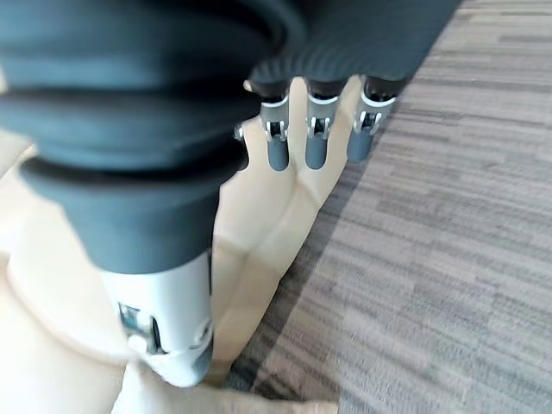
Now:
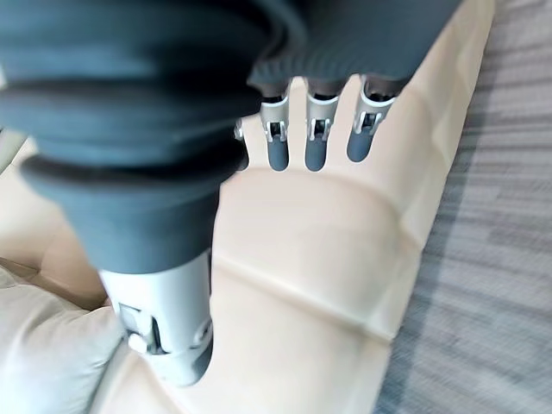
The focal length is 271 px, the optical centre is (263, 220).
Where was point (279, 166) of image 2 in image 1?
on the gripper
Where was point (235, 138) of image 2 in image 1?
on the gripper
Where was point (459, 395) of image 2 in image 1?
[327, 327]
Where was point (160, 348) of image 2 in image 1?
on the gripper
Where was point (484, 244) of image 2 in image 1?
[372, 210]
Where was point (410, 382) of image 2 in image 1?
[292, 317]
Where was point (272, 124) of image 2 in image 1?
on the gripper
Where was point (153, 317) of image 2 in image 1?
on the gripper
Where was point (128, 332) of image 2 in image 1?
on the gripper
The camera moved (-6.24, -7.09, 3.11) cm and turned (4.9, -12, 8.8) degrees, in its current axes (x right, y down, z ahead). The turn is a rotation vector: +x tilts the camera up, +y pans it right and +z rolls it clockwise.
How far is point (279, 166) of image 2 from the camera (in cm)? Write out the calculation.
Match in image 1: it moves with the camera, so can't triangulate
Depth ≈ 18.2 cm
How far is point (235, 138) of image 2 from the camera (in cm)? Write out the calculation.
Match in image 1: it moves with the camera, so can't triangulate
Depth ≈ 6.7 cm
